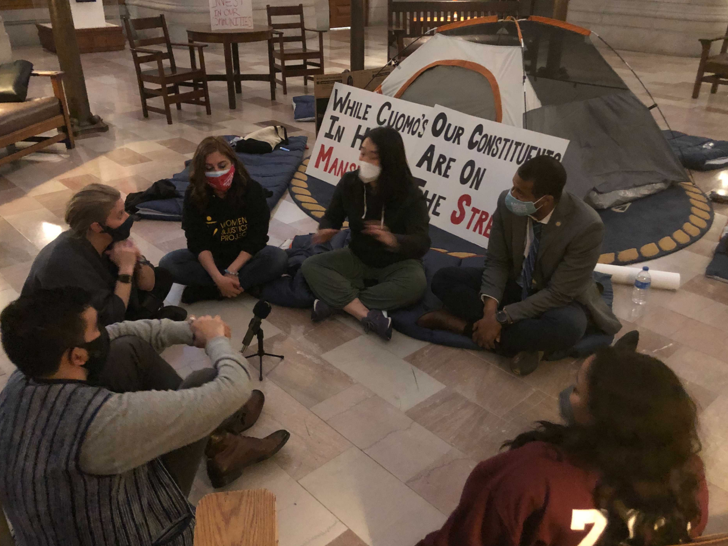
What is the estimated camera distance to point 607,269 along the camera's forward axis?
3.32 metres

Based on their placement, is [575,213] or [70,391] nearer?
[70,391]

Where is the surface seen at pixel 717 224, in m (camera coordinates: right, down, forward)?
(2.23, -0.30, 3.92)

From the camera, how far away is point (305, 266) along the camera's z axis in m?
3.00

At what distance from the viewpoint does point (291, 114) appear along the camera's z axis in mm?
6423

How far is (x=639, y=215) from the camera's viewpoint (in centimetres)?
407

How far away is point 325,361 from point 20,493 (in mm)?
1492

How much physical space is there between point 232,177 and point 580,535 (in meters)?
2.16

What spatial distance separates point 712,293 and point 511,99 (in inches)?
71.6

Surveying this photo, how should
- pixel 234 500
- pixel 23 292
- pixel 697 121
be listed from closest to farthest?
pixel 234 500 < pixel 23 292 < pixel 697 121

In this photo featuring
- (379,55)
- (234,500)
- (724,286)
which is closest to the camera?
(234,500)

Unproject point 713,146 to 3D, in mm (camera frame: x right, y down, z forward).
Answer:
(2925, -1055, 5207)

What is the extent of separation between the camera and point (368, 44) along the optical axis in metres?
10.7

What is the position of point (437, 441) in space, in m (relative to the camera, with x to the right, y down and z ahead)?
(0.27, 0.60, 2.26)

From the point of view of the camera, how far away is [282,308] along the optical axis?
121 inches

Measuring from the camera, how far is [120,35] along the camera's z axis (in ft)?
31.5

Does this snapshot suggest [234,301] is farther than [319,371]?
Yes

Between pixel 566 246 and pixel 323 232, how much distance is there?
43.4 inches

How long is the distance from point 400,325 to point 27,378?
1808 millimetres

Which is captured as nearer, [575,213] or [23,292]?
[23,292]

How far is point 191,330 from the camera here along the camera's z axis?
6.02ft

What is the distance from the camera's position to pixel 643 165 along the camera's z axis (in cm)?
440

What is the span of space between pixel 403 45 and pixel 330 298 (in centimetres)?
525
